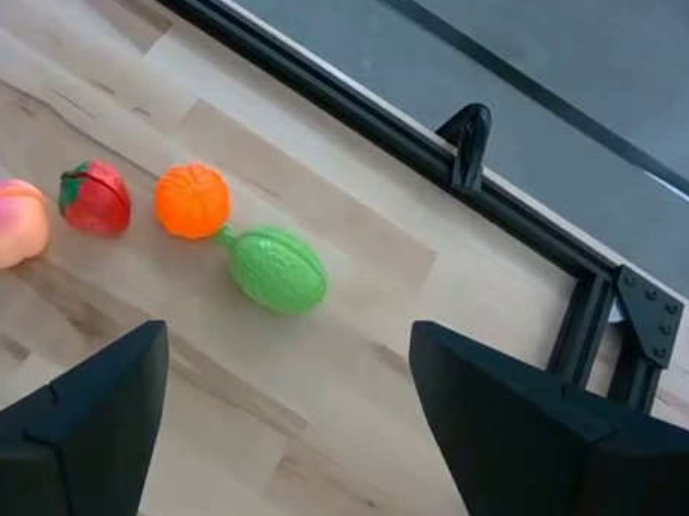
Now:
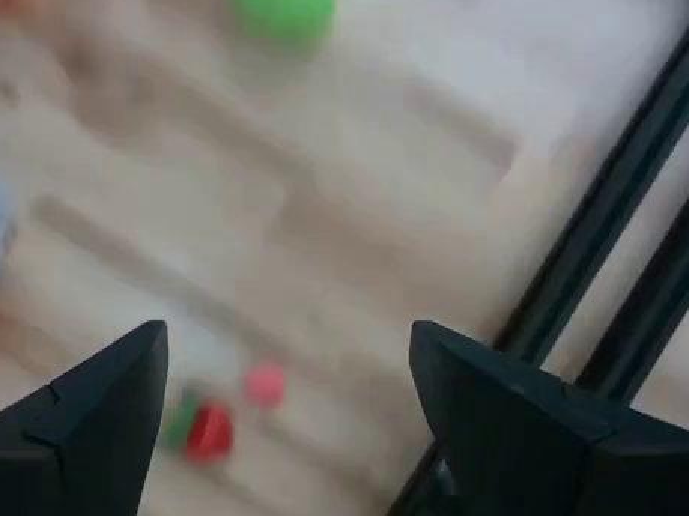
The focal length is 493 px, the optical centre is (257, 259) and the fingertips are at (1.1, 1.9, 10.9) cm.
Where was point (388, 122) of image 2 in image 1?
[364, 380]
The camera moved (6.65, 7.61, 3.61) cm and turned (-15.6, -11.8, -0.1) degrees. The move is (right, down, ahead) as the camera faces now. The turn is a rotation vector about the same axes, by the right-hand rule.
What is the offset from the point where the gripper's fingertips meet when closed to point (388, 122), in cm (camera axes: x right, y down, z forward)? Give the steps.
Same point in image 1: (364, 380)
Lens distortion: small
With the camera's turn undone = (364, 380) rotated by (15.6, 11.8, 0.1) degrees = (472, 247)
Parallax in y = 247 − 122 = 125 px
Pixels from centre = 247 − 259 = -12 px
Depth = (focal length × move down − pixels from centre × move ahead) ÷ parallax = (493 × 7.61 − (-12) × 3.61) ÷ 125 = (3751.73 − (-43.32)) ÷ 125 = 3795.05 ÷ 125 = 30.4 cm
Right of the camera = (x − centre x) × depth ÷ focal length = (388 − 257) × 30.4 ÷ 493 = 8.1 cm
Down from the camera = (y − centre y) × depth ÷ focal length = (122 − 259) × 30.4 ÷ 493 = -8.4 cm
Offset = (right, down, depth) − fingertips = (8.1, -8.4, 30.4) − (1.1, 1.9, 10.9) = (7.0, -10.3, 19.5) cm
Would the fingertips close on that exact spot? no
